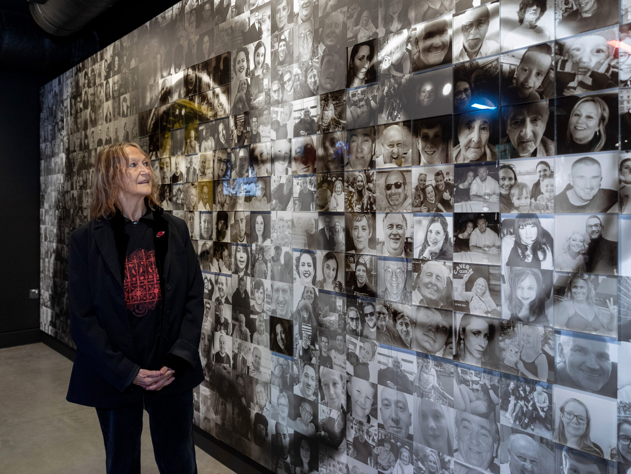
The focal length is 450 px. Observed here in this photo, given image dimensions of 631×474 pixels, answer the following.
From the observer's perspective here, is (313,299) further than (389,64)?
Yes

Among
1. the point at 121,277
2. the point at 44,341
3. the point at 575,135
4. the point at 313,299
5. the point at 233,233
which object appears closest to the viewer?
the point at 575,135

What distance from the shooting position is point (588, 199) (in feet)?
4.29

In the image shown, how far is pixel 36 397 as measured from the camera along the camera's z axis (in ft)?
12.3

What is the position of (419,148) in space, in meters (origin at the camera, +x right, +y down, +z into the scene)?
(0.39, -0.33, 1.69)

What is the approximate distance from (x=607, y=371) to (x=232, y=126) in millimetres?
2126

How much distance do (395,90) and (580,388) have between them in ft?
3.92

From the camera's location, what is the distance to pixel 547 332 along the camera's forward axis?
1394 millimetres

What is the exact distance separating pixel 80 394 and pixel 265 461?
1.11 metres

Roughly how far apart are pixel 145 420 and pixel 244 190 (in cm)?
203

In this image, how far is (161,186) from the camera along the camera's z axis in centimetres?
325

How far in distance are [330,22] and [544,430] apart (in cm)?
179

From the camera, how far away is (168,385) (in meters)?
1.79

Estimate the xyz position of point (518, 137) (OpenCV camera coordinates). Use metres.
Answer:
(0.64, -0.31, 1.44)

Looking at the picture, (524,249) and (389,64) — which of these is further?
(389,64)

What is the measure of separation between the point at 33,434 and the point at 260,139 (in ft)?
8.37

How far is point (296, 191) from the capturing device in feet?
7.28

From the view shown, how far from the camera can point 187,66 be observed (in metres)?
2.95

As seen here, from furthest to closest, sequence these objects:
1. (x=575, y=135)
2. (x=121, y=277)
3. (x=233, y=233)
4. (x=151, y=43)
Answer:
(x=151, y=43)
(x=233, y=233)
(x=121, y=277)
(x=575, y=135)

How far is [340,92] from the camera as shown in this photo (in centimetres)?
198

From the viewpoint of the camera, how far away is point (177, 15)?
3022 millimetres

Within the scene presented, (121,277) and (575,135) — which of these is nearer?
(575,135)

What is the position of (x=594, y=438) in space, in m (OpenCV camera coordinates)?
(0.80, 0.58, 1.31)
